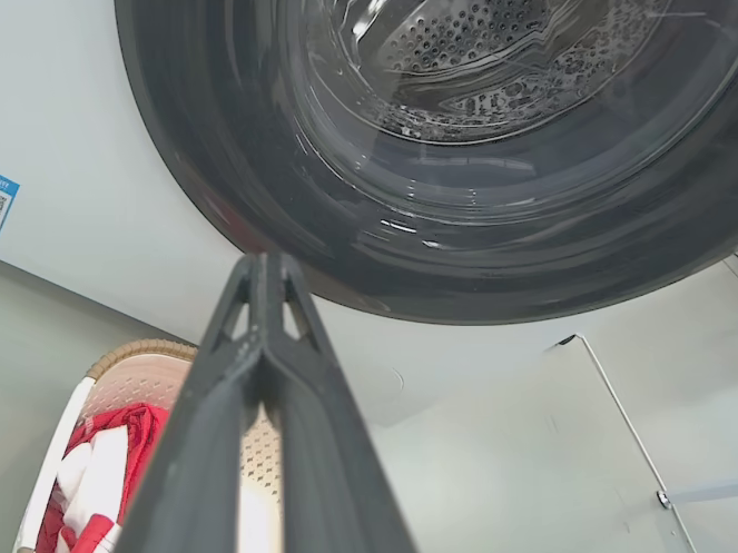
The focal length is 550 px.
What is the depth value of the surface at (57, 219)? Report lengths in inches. 18.6 inches
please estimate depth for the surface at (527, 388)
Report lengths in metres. 1.152 metres
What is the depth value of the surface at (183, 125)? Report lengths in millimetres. 376 millimetres
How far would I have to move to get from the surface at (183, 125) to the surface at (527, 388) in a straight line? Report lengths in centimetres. 95.0 centimetres
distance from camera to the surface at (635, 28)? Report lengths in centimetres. 40.5 centimetres
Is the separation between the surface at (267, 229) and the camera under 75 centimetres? yep
